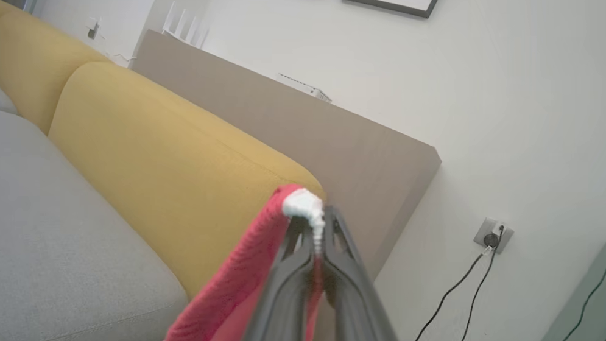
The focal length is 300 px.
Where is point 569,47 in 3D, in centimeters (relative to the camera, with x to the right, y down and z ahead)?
(83.3, -38.8, 89.1)

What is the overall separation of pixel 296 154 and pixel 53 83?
43.09 inches

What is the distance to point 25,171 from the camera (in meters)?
0.753

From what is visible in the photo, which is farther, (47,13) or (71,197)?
(47,13)

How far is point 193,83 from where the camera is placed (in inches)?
51.76

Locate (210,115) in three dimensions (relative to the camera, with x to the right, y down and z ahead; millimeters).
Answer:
(-294, -174, 974)

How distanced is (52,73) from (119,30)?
544 mm

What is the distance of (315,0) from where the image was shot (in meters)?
1.397

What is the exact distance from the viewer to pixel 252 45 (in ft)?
5.075

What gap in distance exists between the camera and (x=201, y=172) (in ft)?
2.505

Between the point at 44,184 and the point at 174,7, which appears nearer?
the point at 44,184

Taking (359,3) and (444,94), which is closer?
(444,94)

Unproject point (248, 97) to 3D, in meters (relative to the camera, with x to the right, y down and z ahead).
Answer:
(-0.200, -0.269, 1.138)

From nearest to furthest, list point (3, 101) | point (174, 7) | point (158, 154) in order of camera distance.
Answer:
point (158, 154)
point (3, 101)
point (174, 7)

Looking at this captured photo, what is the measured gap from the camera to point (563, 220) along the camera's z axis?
82.7 centimetres

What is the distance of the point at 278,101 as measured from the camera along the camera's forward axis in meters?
1.065

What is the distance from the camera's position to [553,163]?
86.2 centimetres

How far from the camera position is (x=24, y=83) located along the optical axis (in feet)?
4.594

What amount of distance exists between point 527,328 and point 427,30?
1.069 m

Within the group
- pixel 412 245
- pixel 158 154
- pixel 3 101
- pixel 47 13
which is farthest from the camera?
pixel 47 13

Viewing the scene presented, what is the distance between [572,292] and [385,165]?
0.668 metres

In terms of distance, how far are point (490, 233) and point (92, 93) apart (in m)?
1.452

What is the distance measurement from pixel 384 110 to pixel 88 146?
42.38 inches
